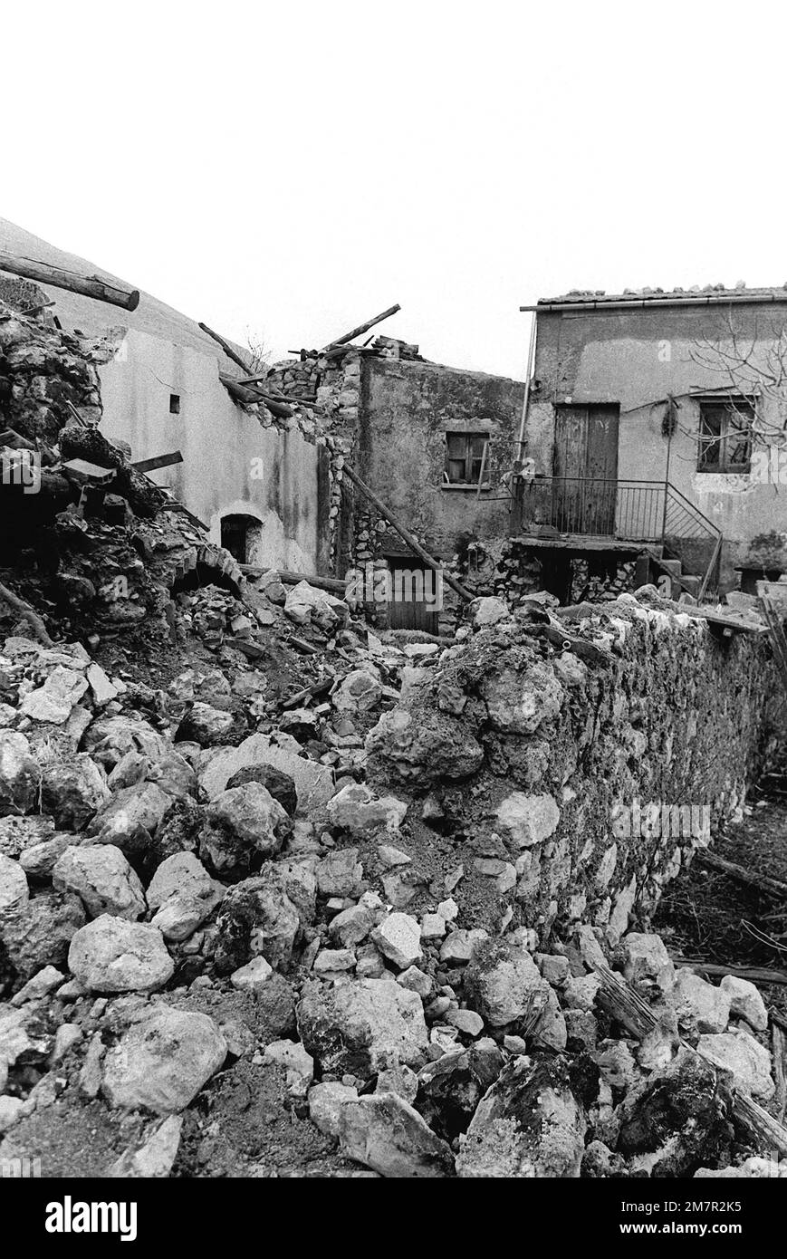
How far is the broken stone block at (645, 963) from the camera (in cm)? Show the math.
Opposite edges: (653, 933), (653, 991)
Physical size ~ 24.5 cm
Apparent size = 991 - 933 = 58 px
Focal length ~ 870 px
Depth = focal length * physical size / apparent size = 870 * 24.5 / 58 = 367.5 cm
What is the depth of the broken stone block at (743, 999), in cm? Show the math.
Opposite edges: (734, 976), (758, 1032)
Physical size ~ 27.7 cm
Apparent size = sqrt((758 - 734)**2 + (1032 - 976)**2) = 61 px
Depth = focal length * physical size / apparent size = 870 * 27.7 / 61 = 395.1 cm
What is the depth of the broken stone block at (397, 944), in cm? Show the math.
Opposite edges: (382, 920), (421, 959)
Physical size ~ 16.8 cm
Apparent size = sqrt((421 - 382)**2 + (959 - 920)**2) = 55 px
Depth = focal length * physical size / apparent size = 870 * 16.8 / 55 = 265.7 cm
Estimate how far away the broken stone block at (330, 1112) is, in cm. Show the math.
Opposite edges: (332, 1081), (332, 1137)
Physical size ~ 14.1 cm
Apparent size = 1137 - 1081 = 56 px
Depth = focal length * physical size / apparent size = 870 * 14.1 / 56 = 219.1 cm
